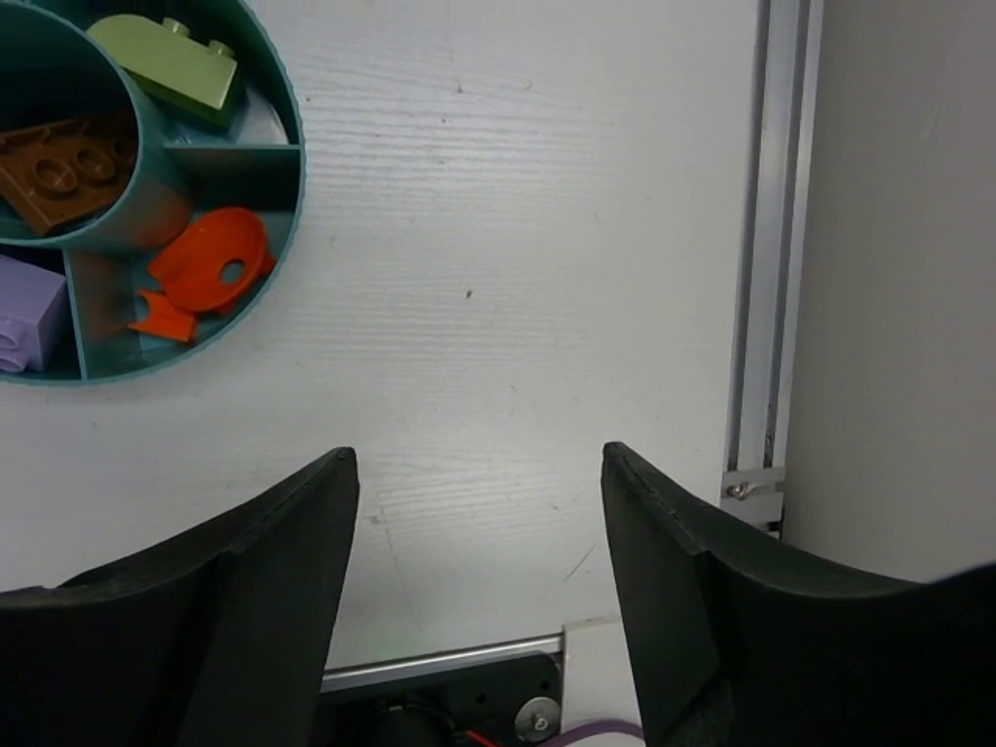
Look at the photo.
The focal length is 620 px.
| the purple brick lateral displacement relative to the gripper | left: 13.4 centimetres |
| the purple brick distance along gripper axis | 5.5 centimetres |
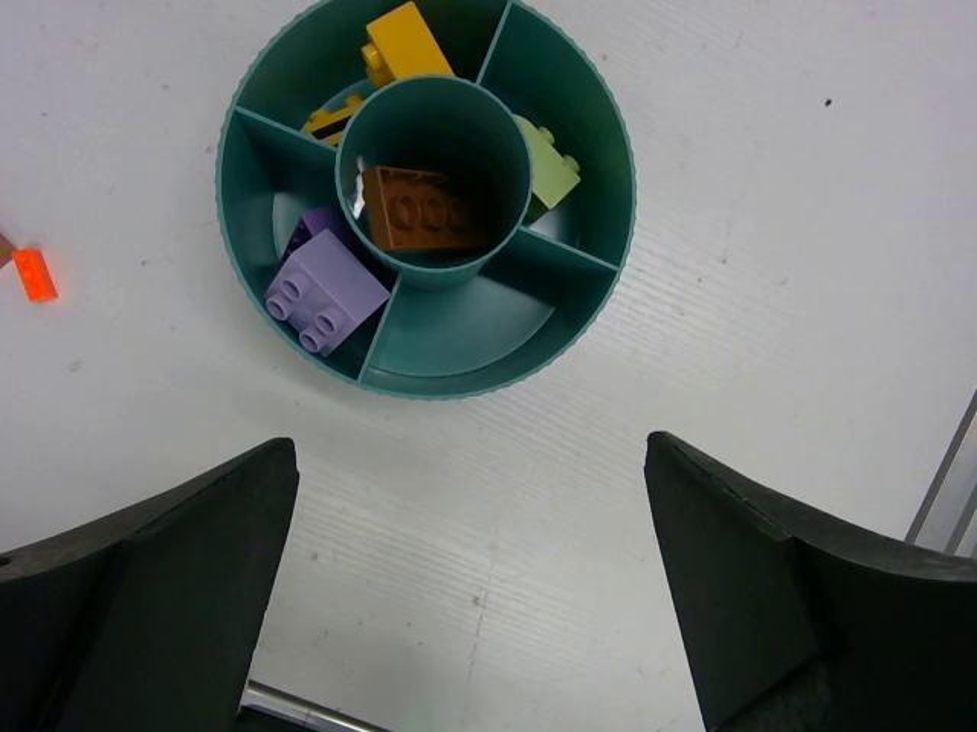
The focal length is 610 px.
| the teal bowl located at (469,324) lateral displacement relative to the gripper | left: 0.5 centimetres |
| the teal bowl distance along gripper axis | 12.0 centimetres |
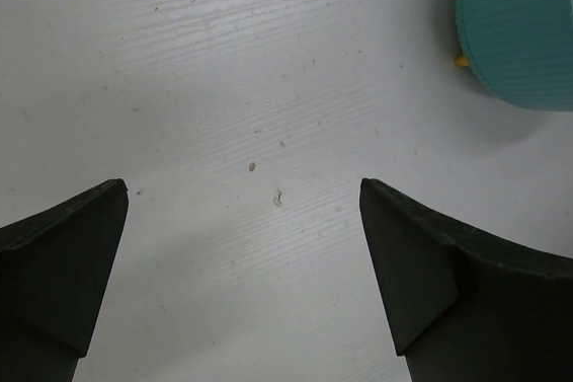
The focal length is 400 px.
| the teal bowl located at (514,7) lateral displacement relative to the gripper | right: 15.6 centimetres |
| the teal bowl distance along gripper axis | 12.3 centimetres |
